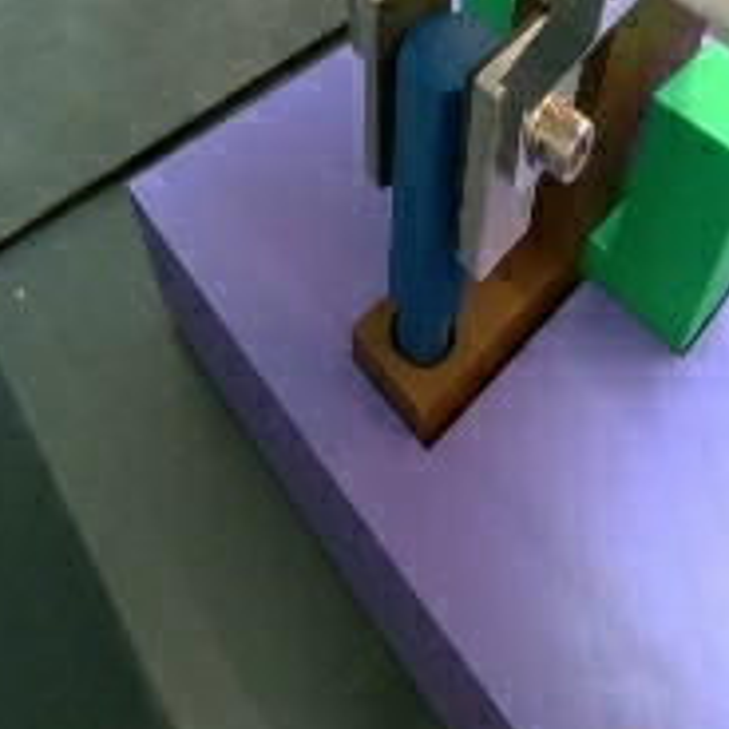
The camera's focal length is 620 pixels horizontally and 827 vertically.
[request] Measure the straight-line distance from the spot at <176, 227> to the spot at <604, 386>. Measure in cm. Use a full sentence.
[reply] The real-world distance between the spot at <176, 227> and the spot at <604, 386> is approximately 14.5 cm.
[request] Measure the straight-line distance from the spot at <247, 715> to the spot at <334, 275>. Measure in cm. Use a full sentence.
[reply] The real-world distance between the spot at <247, 715> and the spot at <334, 275> is approximately 10.5 cm.
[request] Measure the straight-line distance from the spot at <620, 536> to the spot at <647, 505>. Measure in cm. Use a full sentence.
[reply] The real-world distance between the spot at <620, 536> and the spot at <647, 505> is approximately 1.1 cm.
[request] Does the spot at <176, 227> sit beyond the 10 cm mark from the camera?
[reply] Yes
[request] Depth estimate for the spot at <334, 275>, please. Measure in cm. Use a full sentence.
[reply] Looking through the camera, the spot at <334, 275> is about 20.2 cm away.
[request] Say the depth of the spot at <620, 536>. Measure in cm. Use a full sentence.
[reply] In this image, the depth of the spot at <620, 536> is roughly 15.7 cm.
